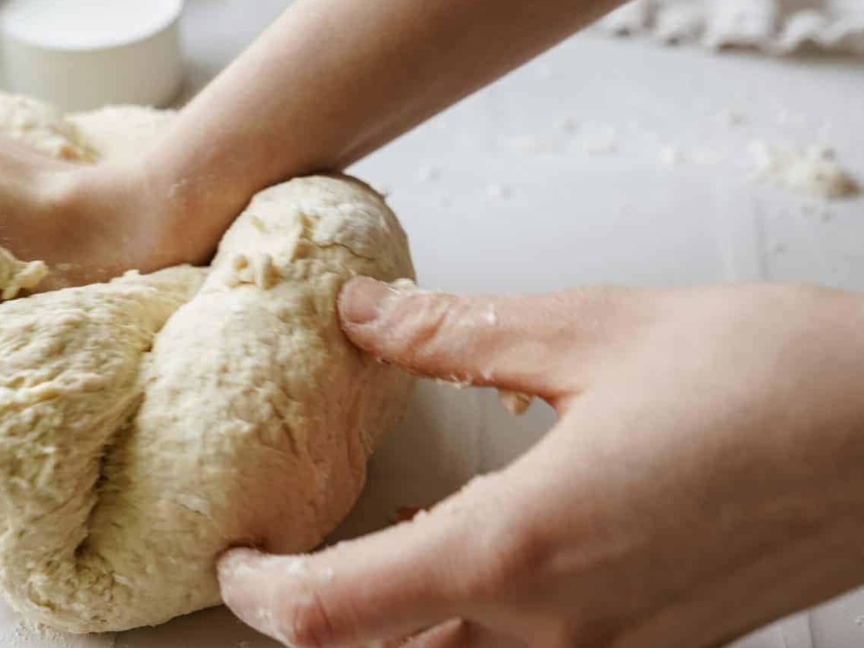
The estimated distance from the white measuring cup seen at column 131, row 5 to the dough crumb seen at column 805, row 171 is 10 inches.
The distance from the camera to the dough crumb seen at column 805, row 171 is 25 inches.
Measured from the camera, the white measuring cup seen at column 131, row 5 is 26 inches away.
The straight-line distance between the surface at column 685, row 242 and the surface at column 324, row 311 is 7 inches.
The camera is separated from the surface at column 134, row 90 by 25 inches.
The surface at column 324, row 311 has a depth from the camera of 19 inches.
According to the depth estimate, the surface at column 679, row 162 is 25 inches from the camera.
